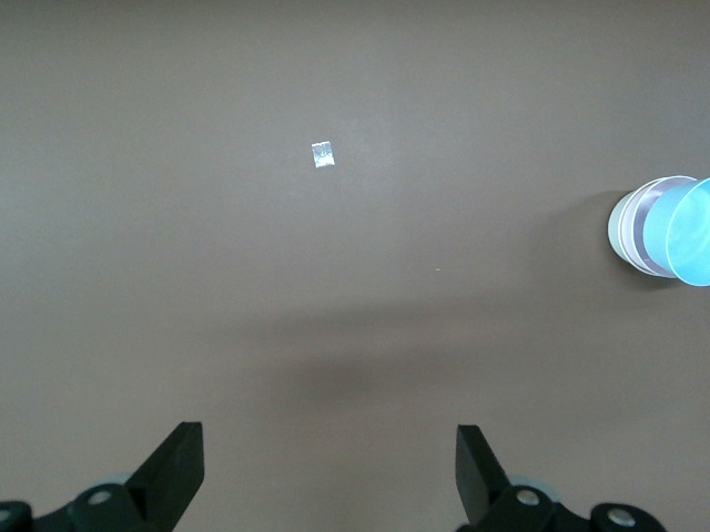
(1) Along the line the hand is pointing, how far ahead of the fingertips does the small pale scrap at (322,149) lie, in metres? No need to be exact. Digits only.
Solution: 0.40
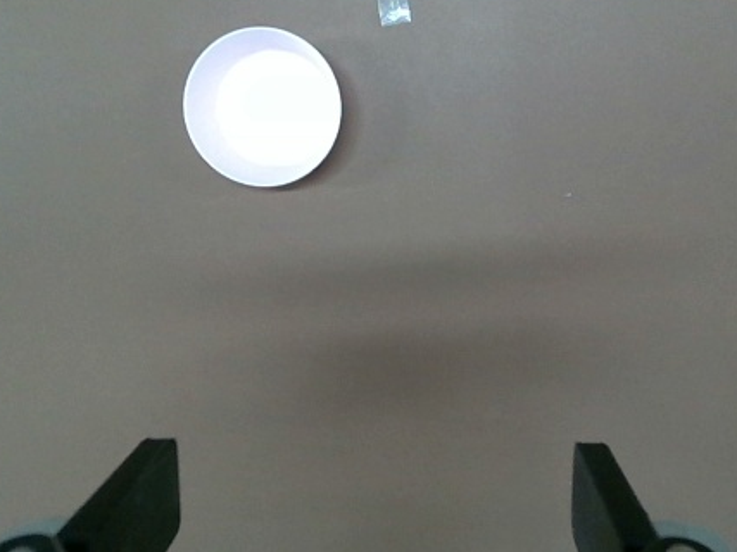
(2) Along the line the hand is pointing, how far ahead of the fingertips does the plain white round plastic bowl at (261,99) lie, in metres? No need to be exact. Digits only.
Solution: 0.38
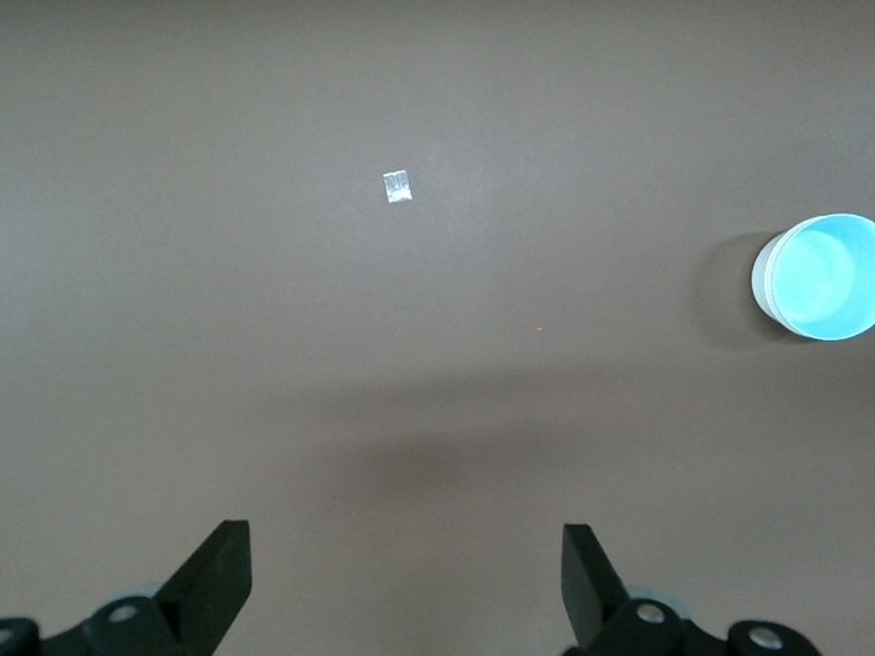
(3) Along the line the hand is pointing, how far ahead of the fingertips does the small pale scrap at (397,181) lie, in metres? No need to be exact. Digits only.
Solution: 0.39
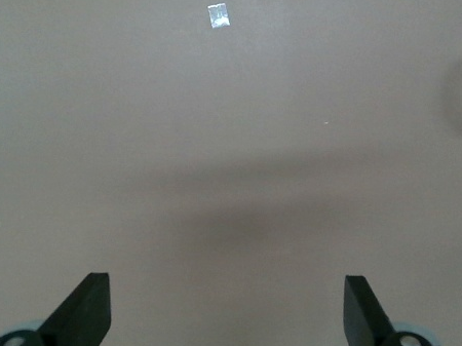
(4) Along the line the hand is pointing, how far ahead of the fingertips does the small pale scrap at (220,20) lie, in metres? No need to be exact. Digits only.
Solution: 0.39
